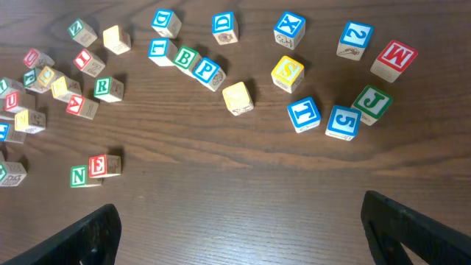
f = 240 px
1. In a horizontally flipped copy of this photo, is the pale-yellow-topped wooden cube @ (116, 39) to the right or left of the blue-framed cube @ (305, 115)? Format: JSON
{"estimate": "right"}
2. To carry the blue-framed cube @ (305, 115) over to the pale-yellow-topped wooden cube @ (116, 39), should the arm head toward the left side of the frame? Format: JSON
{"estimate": "yes"}
